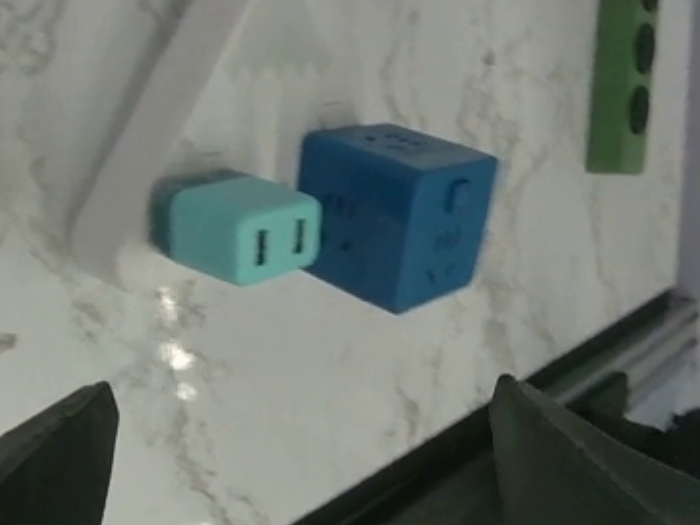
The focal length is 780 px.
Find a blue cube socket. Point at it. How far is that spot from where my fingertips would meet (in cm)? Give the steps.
Where the fingertips would meet: at (299, 394), depth ≈ 14.9 cm
Blue cube socket: at (405, 194), depth ≈ 28.7 cm
Forward = object depth - fingertip depth = 28.7 - 14.9 = 13.8 cm
Right of the fingertips ≈ 3.7 cm
Down from the fingertips ≈ -5.6 cm
Total distance = √(forward² + right² + down²) = √(13.8² + 3.7² + (-5.6)²) = 15.3 cm
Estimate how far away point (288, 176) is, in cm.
31.8
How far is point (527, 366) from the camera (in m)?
0.575
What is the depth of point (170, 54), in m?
0.287
